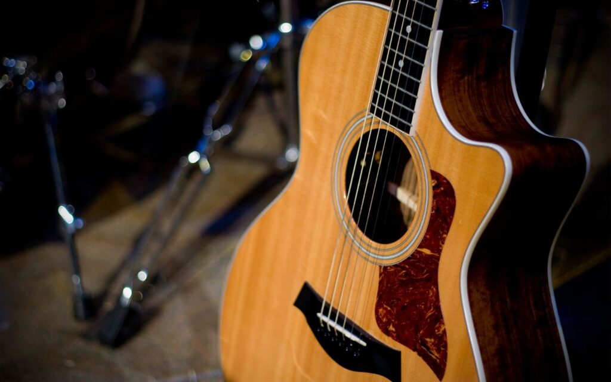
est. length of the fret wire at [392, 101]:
48 mm
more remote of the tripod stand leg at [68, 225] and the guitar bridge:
the tripod stand leg
